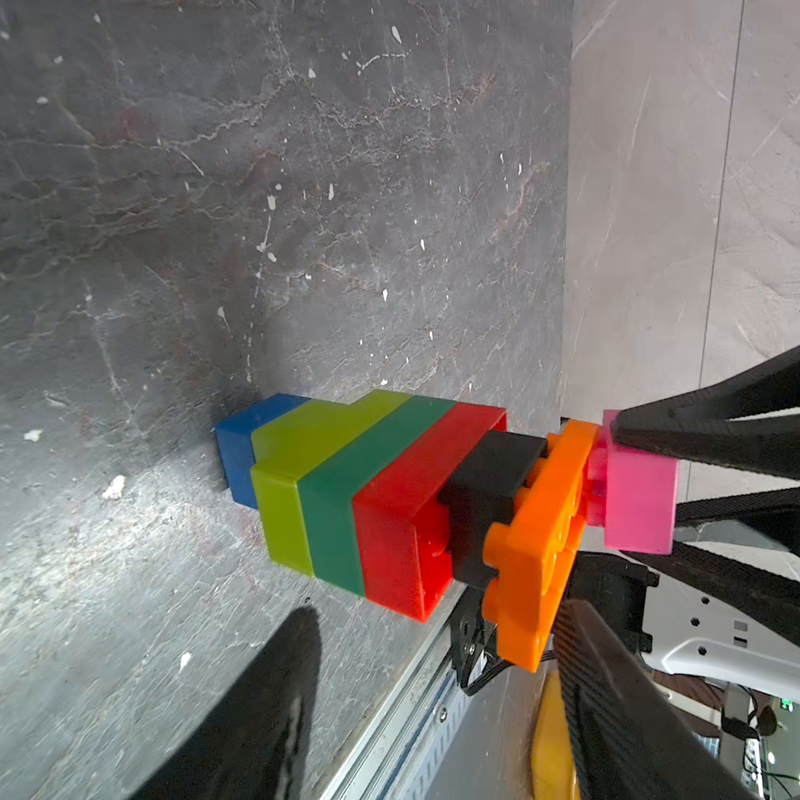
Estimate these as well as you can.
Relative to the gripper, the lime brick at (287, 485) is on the left.
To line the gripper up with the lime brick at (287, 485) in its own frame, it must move 7 millimeters up.
